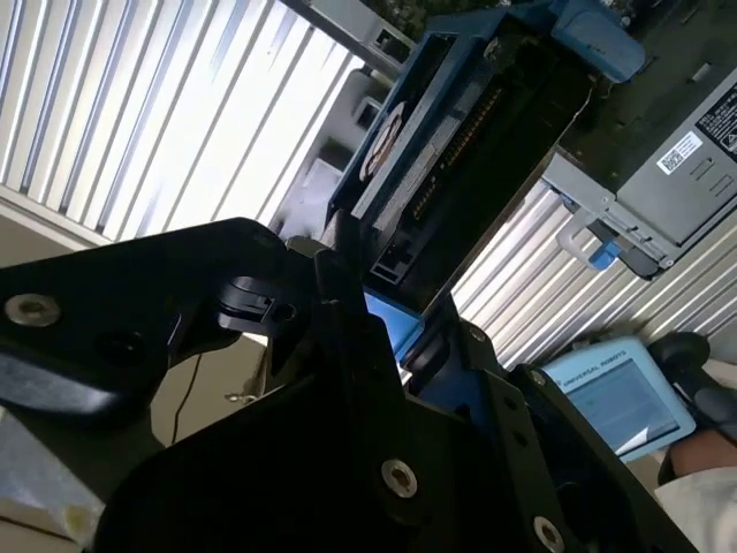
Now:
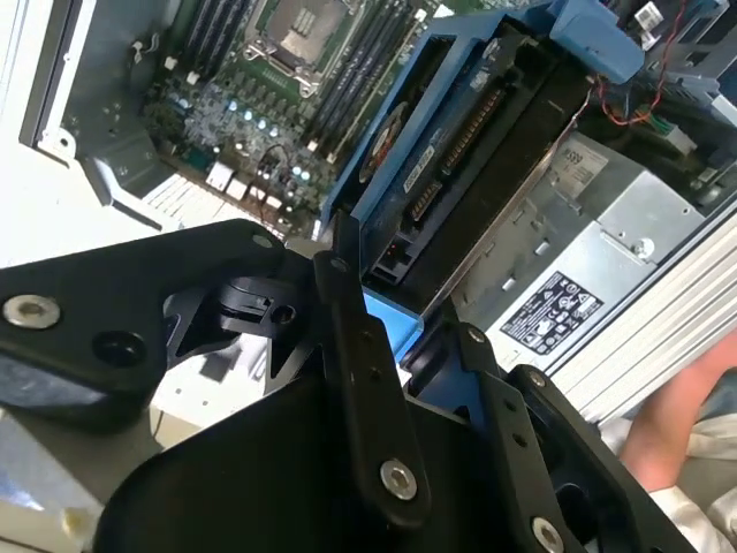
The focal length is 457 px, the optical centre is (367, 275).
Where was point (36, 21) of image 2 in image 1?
out of view
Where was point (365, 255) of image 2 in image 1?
moved
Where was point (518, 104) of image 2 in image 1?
moved
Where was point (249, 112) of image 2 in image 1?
out of view
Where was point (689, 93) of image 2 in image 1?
out of view
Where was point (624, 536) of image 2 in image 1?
on the gripper
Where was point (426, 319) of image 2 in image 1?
moved
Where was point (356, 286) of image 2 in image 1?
on the gripper
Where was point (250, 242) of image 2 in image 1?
on the gripper
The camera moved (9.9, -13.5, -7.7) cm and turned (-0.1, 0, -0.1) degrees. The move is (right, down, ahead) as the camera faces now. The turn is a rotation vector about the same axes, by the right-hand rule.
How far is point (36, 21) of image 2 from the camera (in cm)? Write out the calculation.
In image 1: out of view, so can't triangulate
Depth by eye: about 25.4 cm
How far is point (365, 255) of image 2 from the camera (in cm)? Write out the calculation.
In image 1: it moved, so can't triangulate
Depth by eye: about 14.3 cm
